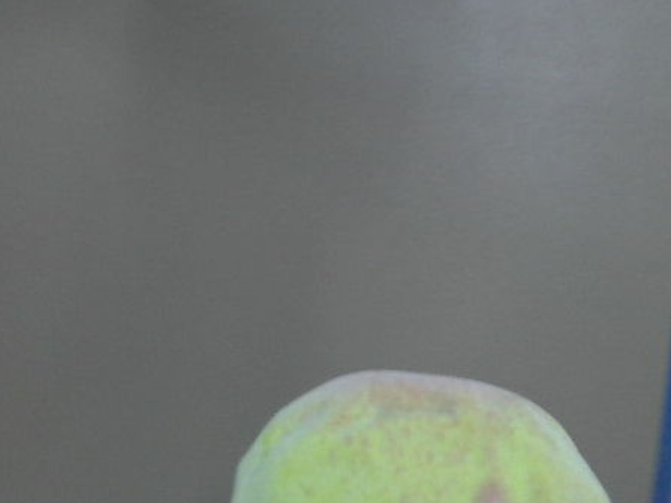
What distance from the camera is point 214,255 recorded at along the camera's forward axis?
1.167 feet

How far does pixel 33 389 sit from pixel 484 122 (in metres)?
0.266

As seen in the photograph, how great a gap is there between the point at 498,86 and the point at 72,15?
23.2 centimetres

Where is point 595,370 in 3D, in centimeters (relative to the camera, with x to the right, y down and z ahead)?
(12.8, 5.9, 34.0)

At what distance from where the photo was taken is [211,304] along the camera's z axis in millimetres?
353

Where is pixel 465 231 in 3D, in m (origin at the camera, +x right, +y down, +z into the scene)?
(0.066, -0.010, 0.350)

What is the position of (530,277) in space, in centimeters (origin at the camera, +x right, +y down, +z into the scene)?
(9.9, 1.3, 34.6)

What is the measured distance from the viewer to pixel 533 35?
1.177 feet

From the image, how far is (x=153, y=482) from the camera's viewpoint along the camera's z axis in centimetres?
34.5

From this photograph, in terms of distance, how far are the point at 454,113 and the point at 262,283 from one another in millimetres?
133

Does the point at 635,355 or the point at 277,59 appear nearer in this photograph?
the point at 635,355

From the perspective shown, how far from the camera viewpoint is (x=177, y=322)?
35.3 cm

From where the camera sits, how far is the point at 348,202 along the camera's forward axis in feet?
1.165

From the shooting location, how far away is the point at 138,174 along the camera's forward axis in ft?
1.189

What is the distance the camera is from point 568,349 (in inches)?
13.44

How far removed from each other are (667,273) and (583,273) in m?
0.042

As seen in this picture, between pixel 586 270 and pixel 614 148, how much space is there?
65 mm

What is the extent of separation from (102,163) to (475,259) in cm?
20.0

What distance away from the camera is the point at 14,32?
0.375 m
